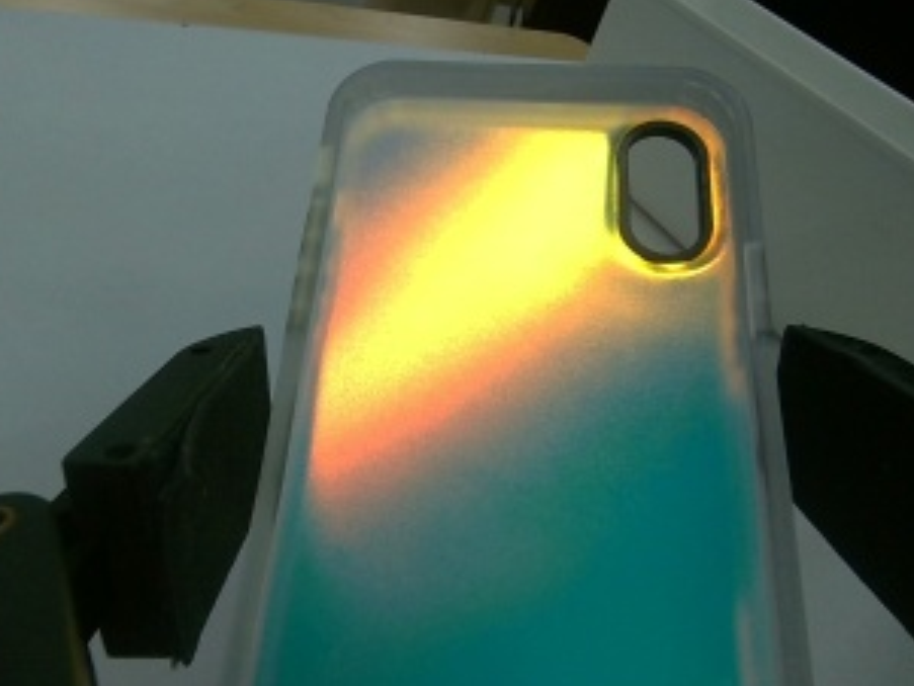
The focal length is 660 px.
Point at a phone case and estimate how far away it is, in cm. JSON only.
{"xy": [520, 560], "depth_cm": 7.9}
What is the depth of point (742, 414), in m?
0.083
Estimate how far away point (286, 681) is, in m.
0.078
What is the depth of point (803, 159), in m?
0.280
